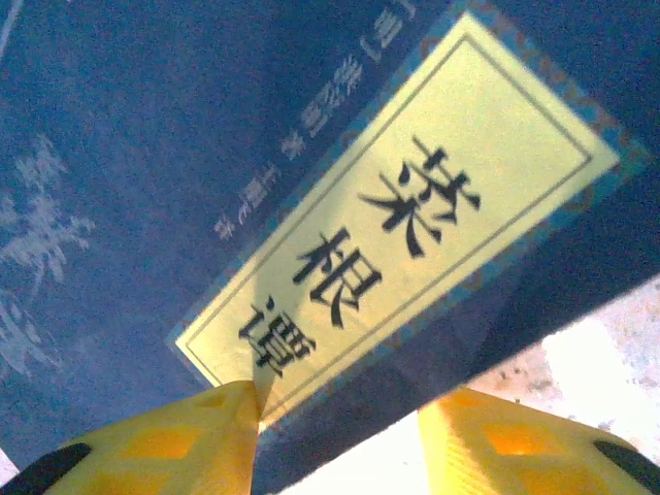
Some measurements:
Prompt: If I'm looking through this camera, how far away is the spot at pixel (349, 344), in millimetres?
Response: 85

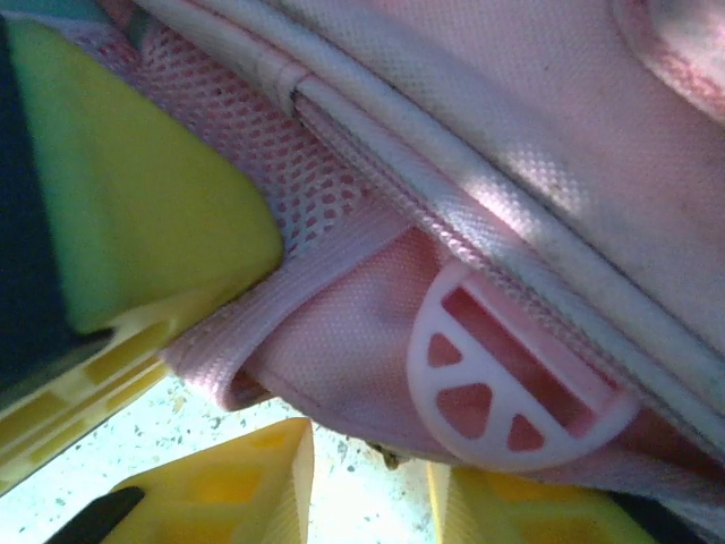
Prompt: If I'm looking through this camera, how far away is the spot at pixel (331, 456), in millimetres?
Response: 130

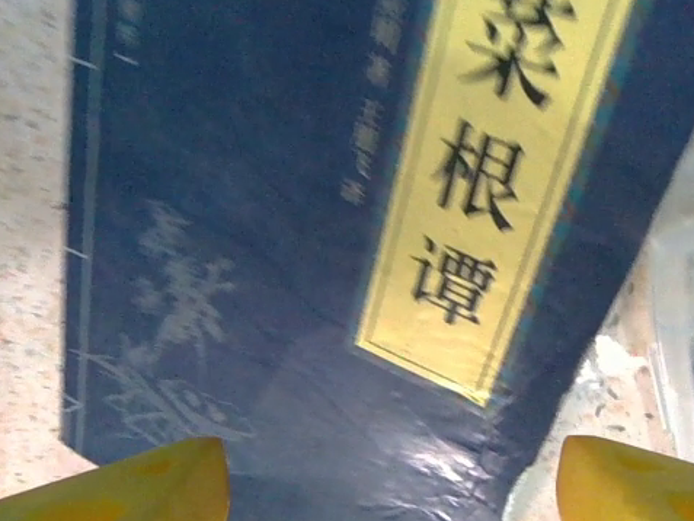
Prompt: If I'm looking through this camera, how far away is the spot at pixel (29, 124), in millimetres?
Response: 158

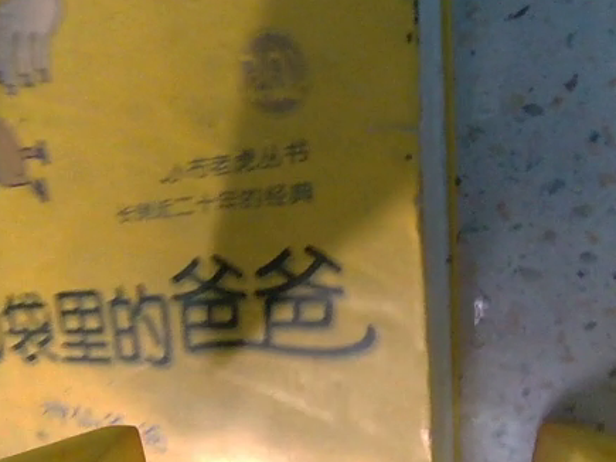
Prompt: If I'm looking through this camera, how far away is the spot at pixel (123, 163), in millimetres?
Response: 89

